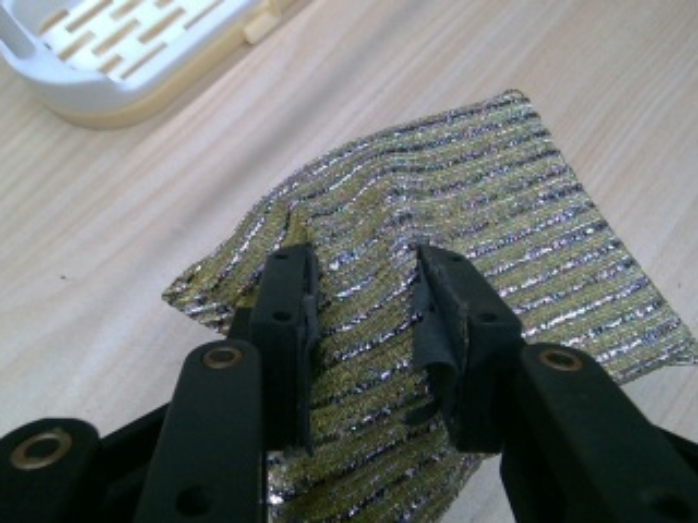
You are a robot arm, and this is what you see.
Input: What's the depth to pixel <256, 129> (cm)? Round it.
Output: 18 cm.
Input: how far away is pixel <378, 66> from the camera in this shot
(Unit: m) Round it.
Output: About 0.19 m from the camera.
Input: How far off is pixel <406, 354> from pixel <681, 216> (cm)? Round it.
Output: Just about 13 cm.
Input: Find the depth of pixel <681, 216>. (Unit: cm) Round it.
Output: Roughly 17 cm.
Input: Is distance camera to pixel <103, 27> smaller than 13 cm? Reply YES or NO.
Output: NO
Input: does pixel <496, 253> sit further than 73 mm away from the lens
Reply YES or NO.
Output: YES
